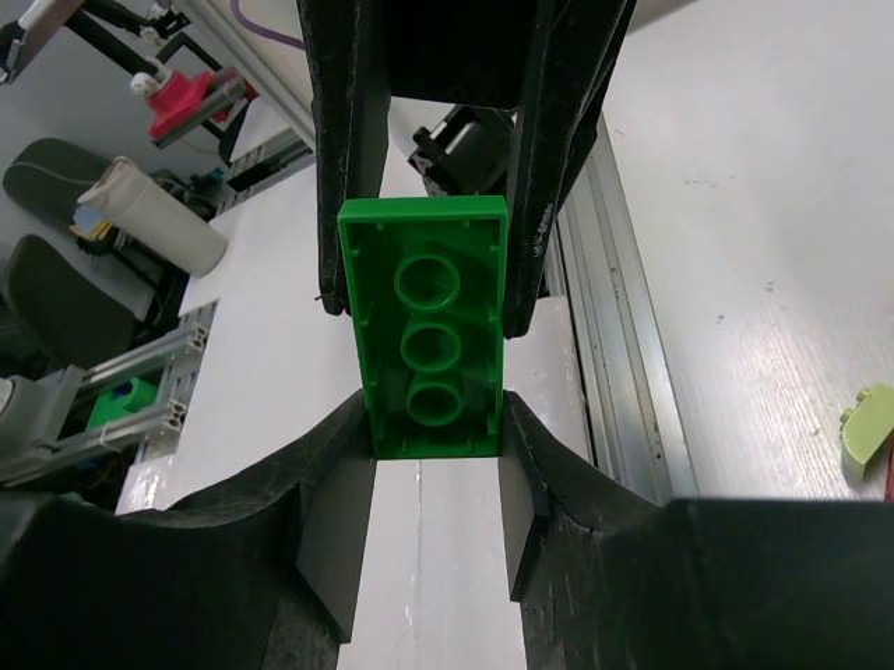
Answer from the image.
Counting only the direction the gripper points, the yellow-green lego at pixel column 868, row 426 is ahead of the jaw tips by 7.3 cm.
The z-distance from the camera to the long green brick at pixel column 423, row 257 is 10.5 cm.
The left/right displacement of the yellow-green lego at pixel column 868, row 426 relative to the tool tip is 23.1 cm right.
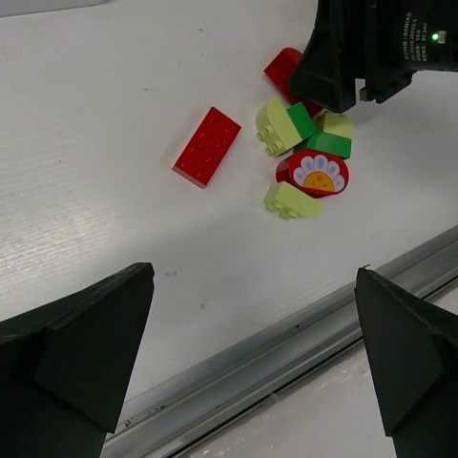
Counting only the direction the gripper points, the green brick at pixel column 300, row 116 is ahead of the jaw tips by 21.7 cm.
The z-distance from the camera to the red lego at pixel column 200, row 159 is 31.8 cm.
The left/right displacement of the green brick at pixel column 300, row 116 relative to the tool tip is 3.4 cm right.
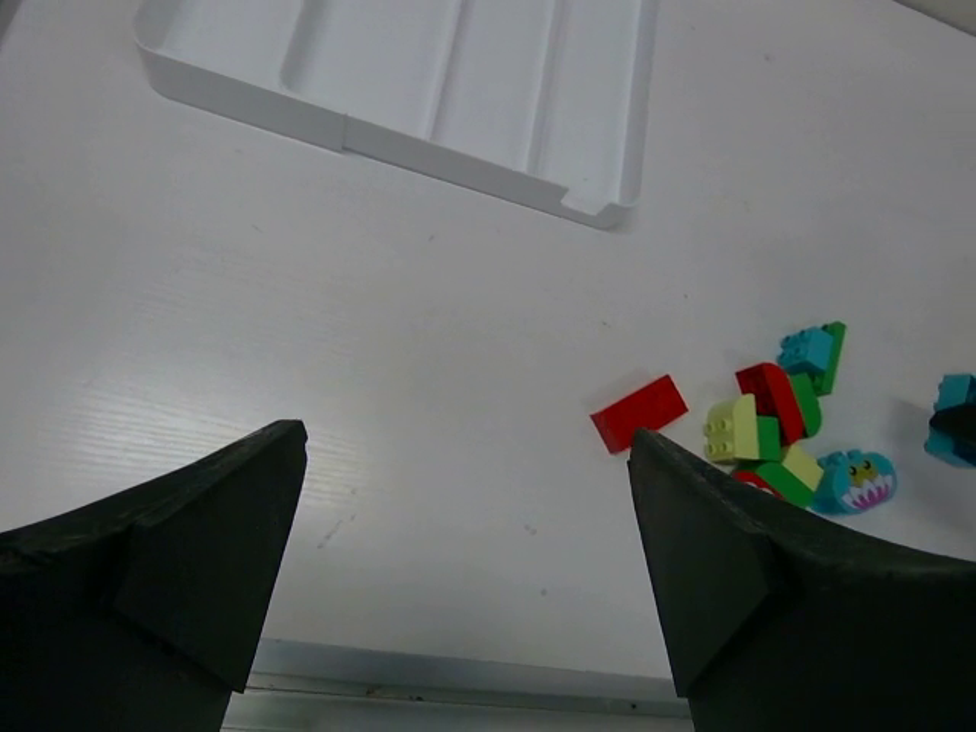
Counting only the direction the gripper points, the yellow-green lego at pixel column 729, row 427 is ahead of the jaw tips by 15.8 cm.
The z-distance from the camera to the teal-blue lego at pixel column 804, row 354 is 45.8 cm.
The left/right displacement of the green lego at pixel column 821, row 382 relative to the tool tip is 25.9 cm right.
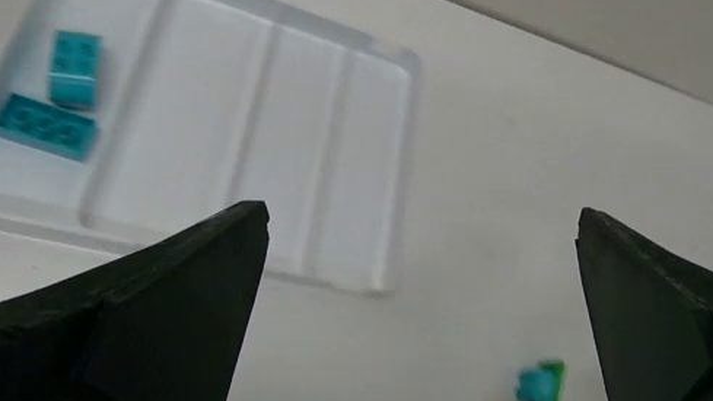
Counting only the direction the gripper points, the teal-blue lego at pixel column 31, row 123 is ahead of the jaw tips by 21.4 cm.
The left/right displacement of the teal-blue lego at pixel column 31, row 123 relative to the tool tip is 31.5 cm left.
